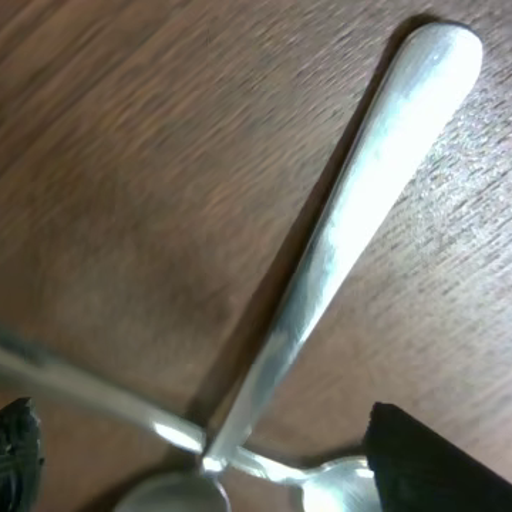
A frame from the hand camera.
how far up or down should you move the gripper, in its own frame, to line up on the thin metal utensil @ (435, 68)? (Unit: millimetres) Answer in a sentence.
The TCP, moving up or down in the end effector's frame to center on the thin metal utensil @ (435, 68), needs to go 67 millimetres up.
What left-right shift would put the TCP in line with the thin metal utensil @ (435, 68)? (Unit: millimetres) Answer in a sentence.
Measured sideways from the fingers, the position of the thin metal utensil @ (435, 68) is 47 millimetres to the right.
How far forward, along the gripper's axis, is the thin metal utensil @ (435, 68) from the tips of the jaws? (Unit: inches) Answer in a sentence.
Counting only the direction the gripper points, the thin metal utensil @ (435, 68) is ahead of the jaw tips by 1.1 inches.
